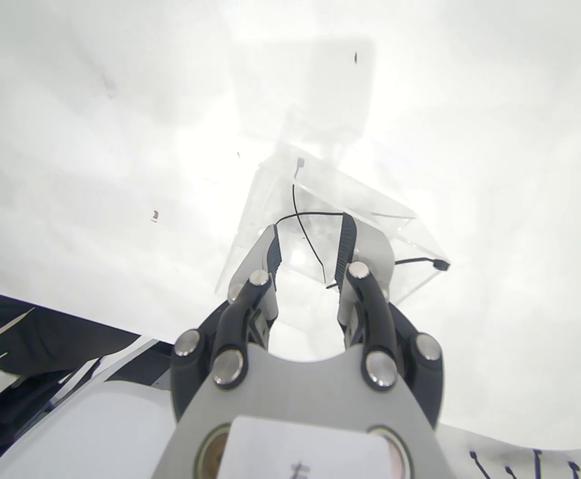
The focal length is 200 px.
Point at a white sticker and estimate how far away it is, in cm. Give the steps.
Location: (261, 448)
Opposite edges: (225, 447), (388, 447)
Apparent size = 388 - 225 = 163 px
Real size: about 3.7 cm
Depth = focal length * real size / apparent size = 200 * 3.7 / 163 = 4.5 cm
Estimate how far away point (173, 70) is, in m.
0.104
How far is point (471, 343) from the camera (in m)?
0.177
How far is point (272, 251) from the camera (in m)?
0.104
